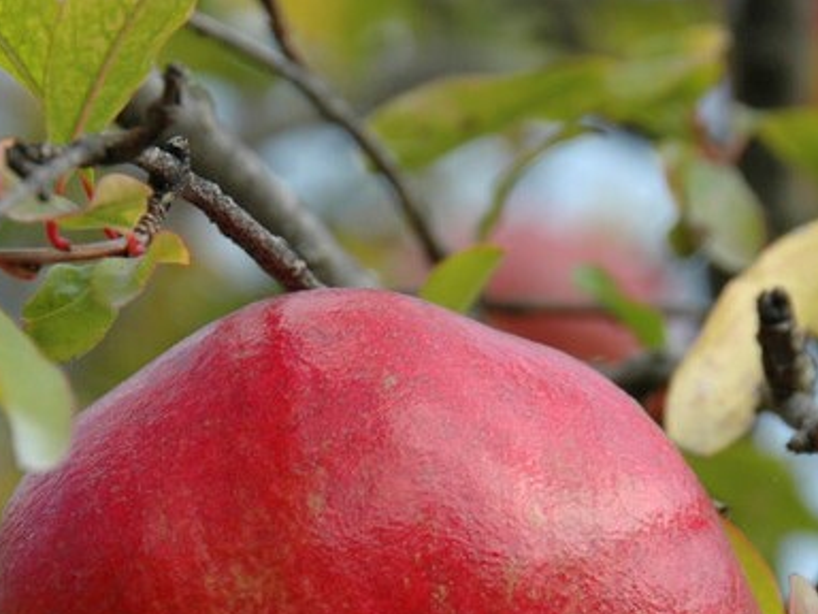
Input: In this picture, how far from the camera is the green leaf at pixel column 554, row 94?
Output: 555 mm
